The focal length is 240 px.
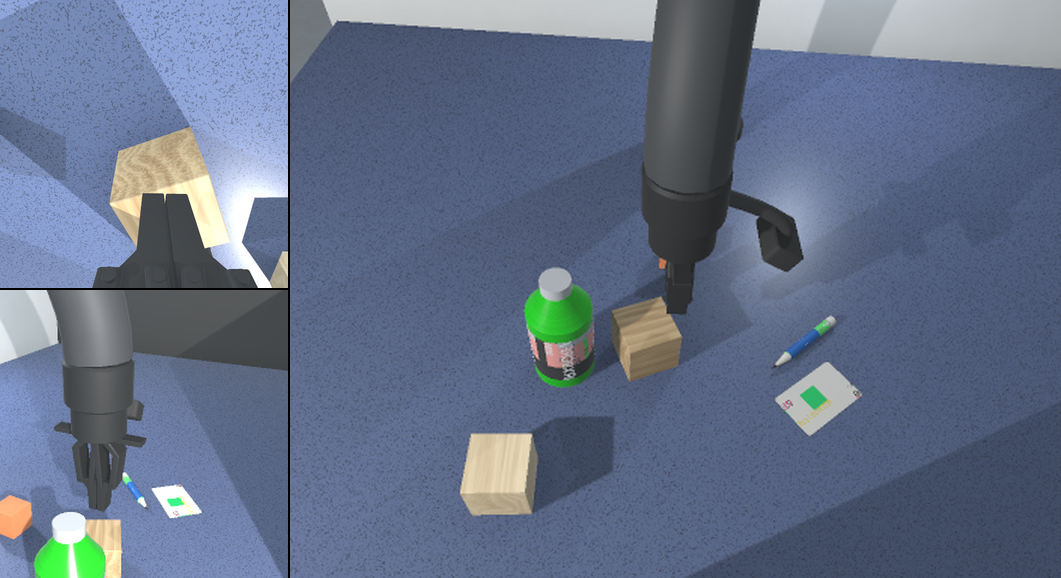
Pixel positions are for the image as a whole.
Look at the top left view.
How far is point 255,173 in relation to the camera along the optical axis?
0.651 feet

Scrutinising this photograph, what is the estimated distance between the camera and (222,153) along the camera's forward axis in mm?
189

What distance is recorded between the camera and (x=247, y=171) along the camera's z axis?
7.76 inches

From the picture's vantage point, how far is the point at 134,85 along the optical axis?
6.37 inches

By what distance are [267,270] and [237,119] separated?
0.194 metres

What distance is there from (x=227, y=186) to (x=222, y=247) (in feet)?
0.264

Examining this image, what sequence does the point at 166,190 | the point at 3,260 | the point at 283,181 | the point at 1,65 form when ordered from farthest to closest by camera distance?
1. the point at 3,260
2. the point at 283,181
3. the point at 1,65
4. the point at 166,190

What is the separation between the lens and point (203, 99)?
0.167m

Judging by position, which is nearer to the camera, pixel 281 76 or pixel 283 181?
pixel 281 76

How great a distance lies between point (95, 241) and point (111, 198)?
12.3 cm

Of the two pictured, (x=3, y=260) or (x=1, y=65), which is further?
(x=3, y=260)

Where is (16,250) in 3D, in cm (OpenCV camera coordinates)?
(-13.1, 11.0, 24.8)

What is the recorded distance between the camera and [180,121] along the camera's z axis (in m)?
0.175

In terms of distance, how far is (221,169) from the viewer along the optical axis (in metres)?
0.196

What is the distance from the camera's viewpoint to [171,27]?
0.144 m

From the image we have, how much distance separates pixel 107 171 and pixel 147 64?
91 mm

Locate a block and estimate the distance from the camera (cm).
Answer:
(166, 175), 14.0 cm

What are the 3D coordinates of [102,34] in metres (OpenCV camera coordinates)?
(-0.025, -0.066, 0.146)
